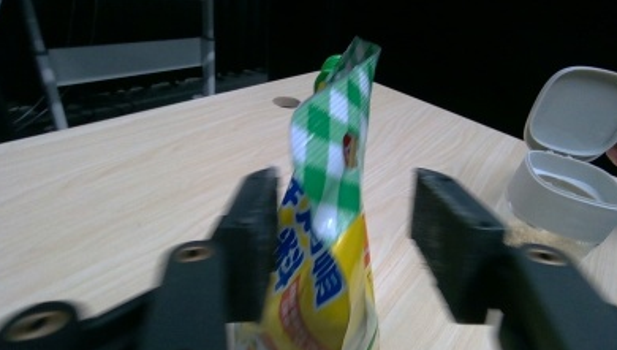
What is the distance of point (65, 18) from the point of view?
151.5cm

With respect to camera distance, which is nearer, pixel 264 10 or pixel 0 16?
pixel 0 16

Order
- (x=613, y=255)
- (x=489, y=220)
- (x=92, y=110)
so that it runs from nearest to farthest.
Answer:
(x=489, y=220) < (x=613, y=255) < (x=92, y=110)

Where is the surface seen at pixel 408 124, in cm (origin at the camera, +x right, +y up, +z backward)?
(17.1, 8.6, -57.9)

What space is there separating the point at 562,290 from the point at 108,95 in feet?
7.74

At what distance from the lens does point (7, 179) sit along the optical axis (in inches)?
12.97

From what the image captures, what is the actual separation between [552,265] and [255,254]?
57 millimetres

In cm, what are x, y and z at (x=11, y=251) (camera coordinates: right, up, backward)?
(-22.8, -5.8, -26.6)

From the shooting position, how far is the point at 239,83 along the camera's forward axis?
2457 millimetres

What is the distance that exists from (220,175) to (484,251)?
1.127ft

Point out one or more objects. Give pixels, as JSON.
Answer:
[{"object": "pouch", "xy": [329, 167]}]

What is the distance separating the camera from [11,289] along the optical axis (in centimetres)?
24.0

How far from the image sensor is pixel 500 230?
68mm

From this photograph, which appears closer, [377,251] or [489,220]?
[489,220]

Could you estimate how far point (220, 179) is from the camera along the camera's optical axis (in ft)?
1.24

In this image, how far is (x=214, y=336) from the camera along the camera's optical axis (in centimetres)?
4.8

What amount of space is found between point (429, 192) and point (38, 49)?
1.75 m

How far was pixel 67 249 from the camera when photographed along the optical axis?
27.4 centimetres
